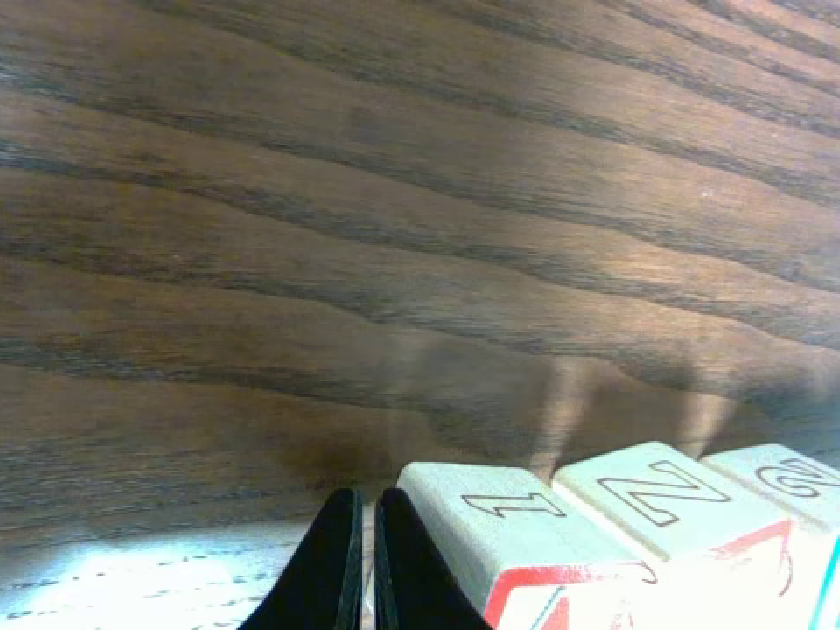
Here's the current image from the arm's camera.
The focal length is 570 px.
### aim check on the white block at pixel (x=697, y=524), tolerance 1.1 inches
Nope.

